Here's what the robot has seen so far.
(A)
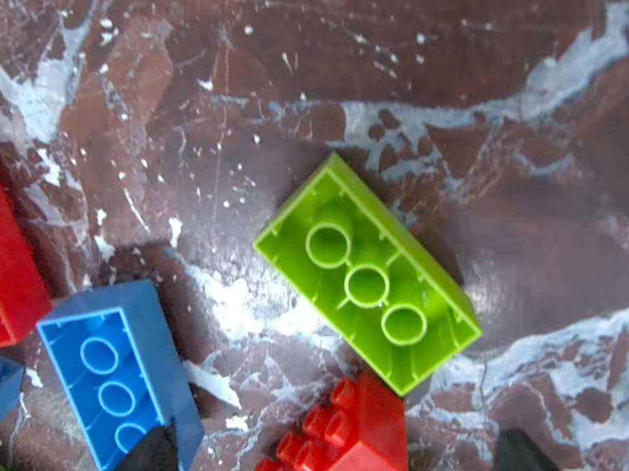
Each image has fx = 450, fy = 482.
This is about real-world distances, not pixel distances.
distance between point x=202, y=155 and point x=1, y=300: 8 cm
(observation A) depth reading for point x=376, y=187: 14 cm
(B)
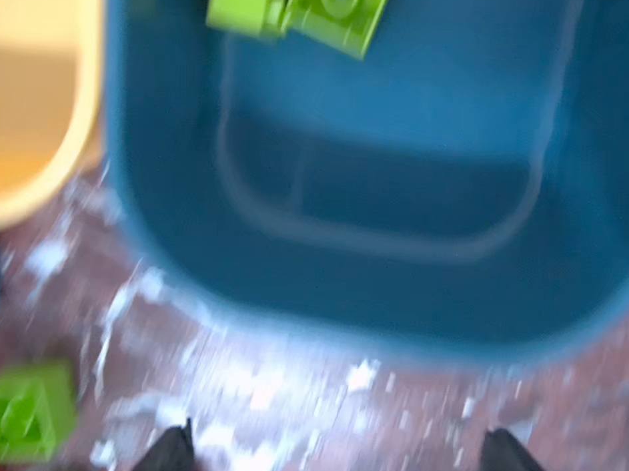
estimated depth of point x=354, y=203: 19 cm
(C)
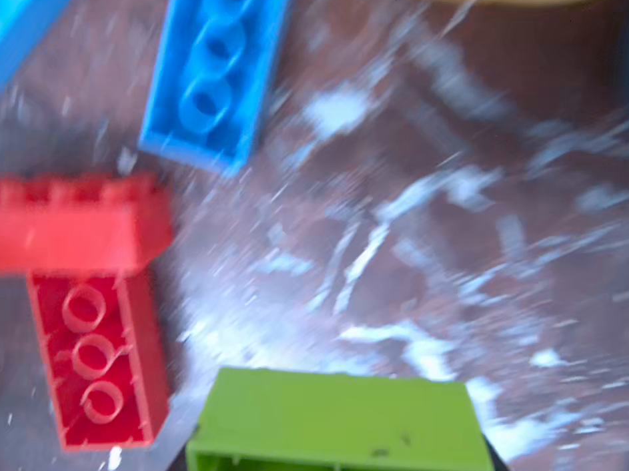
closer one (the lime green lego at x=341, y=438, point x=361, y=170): The lime green lego at x=341, y=438
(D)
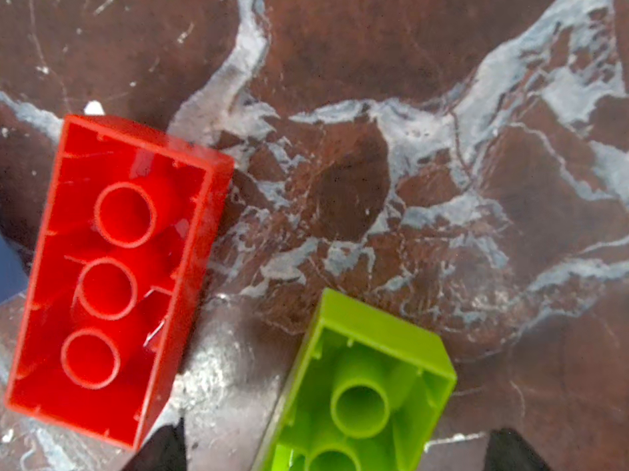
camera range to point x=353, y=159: 11 cm
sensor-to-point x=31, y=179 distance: 12 cm
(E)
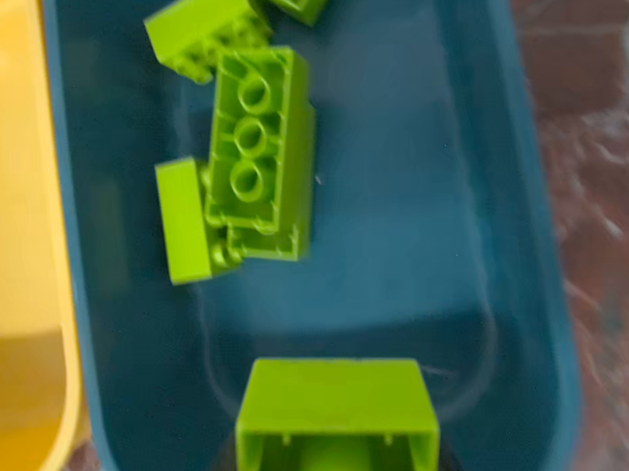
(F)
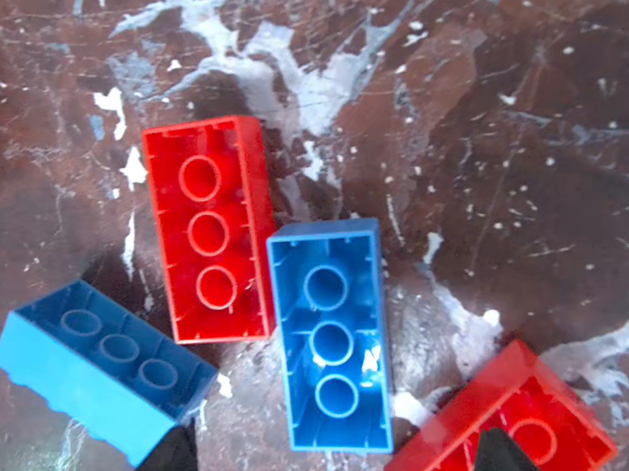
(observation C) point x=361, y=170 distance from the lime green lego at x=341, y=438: 10 cm
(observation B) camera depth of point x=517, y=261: 17 cm
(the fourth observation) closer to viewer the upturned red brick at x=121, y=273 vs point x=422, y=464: The upturned red brick at x=121, y=273
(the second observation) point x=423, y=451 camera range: 22 cm
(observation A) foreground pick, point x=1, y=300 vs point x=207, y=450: Point x=1, y=300
